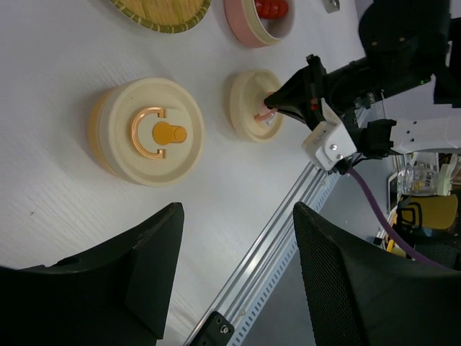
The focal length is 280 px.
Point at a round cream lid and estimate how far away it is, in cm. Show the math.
Position in the image: (151, 131)
Edges: (150, 78), (150, 185)
Apparent size = 185 - 78 = 107 px
True size ≈ 11.0 cm
Distance from the camera = focal length · true size / apparent size = 280 · 11.0 / 107 = 28.8 cm
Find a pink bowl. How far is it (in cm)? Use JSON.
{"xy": [248, 28], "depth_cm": 41.0}
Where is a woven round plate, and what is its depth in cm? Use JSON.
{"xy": [162, 16], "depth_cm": 33.7}
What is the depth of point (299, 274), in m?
0.66
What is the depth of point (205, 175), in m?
0.43
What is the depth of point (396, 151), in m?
0.59
